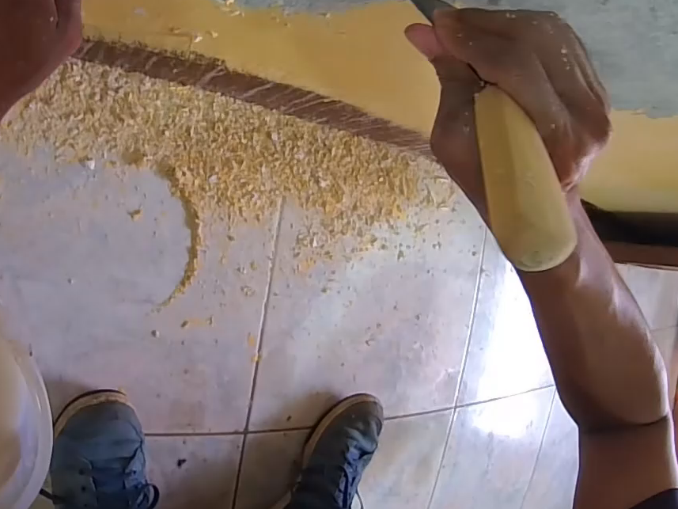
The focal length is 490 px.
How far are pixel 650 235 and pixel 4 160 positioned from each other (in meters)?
1.076

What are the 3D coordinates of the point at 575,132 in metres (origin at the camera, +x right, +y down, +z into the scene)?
(0.093, -0.044, 0.169)

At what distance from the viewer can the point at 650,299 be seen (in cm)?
140.3

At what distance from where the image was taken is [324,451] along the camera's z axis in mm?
583

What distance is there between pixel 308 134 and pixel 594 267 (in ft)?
1.280

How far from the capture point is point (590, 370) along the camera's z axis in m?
0.286

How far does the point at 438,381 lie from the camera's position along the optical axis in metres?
0.756

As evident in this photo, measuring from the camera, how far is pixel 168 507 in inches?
19.74

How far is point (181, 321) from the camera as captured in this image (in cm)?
49.5

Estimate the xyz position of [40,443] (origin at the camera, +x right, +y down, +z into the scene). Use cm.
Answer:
(-18.8, 13.0, 25.8)

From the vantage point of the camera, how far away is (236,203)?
51.9 centimetres

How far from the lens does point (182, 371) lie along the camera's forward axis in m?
0.501

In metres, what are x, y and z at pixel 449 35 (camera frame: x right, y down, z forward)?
(0.048, -0.087, 0.181)

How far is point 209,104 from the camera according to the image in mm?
486
